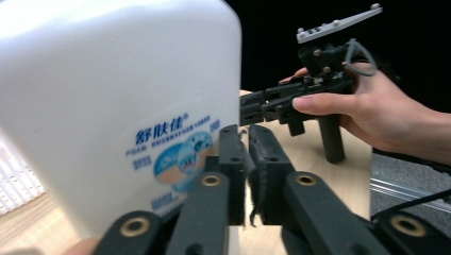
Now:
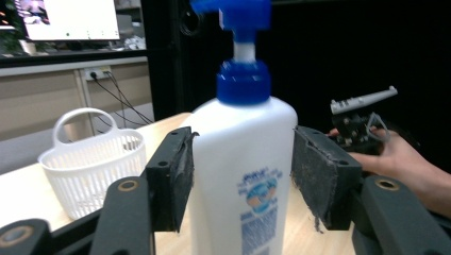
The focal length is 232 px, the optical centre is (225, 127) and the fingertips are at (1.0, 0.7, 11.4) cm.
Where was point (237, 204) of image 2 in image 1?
[139, 186]
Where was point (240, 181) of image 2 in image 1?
[132, 144]
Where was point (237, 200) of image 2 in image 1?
[136, 179]
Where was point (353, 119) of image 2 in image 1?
[326, 50]
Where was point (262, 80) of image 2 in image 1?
out of view
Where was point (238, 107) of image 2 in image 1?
out of view
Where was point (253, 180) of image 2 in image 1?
[160, 139]
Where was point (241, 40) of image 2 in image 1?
out of view
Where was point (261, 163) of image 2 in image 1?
[172, 108]
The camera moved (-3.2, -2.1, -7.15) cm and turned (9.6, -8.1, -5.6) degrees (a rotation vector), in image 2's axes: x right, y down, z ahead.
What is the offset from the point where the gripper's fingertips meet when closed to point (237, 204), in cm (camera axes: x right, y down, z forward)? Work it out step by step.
Match in image 1: (139, 186)
Lens distortion: small
With the camera's turn undone = (139, 186) rotated by (-9.6, 8.1, 5.6) degrees = (164, 219)
Disparity in x = 164 - 237 = -73 px
Pixels from centre = 164 - 225 = -61 px
Depth = (focal length * move right - pixels from centre * move ahead) / disparity = (232 * (-3.2) - (-61) * (-7.15)) / (-73) = (-742.4 - 436.15) / (-73) = -1178.55 / (-73) = 16.1 cm
Right of the camera = (x - centre x) * depth / focal length = (237 - 225) * 16.1 / 232 = 0.8 cm
Down from the camera = (y - centre y) * depth / focal length = (204 - 127) * 16.1 / 232 = 5.3 cm
Offset = (right, down, depth) - fingertips = (0.8, 5.3, 16.1) - (1.0, 0.7, 11.4) = (-0.2, 4.6, 4.7) cm
Between the fingers? no
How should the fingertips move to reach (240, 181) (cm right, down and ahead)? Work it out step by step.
Match in image 1: (132, 144)
Lens distortion: small
With the camera's turn undone = (132, 144) rotated by (-9.6, 8.1, 5.6) degrees = (164, 175)
Disparity in x = 164 - 240 = -76 px
Pixels from centre = 164 - 225 = -61 px
Depth = (focal length * move right - pixels from centre * move ahead) / disparity = (232 * (-3.2) - (-61) * (-7.15)) / (-76) = (-742.4 - 436.15) / (-76) = -1178.55 / (-76) = 15.5 cm
Right of the camera = (x - centre x) * depth / focal length = (240 - 225) * 15.5 / 232 = 1.0 cm
Down from the camera = (y - centre y) * depth / focal length = (181 - 127) * 15.5 / 232 = 3.6 cm
Offset = (right, down, depth) - fingertips = (1.0, 3.6, 15.5) - (1.0, 0.7, 11.4) = (0.0, 2.9, 4.1) cm
Between the fingers? no
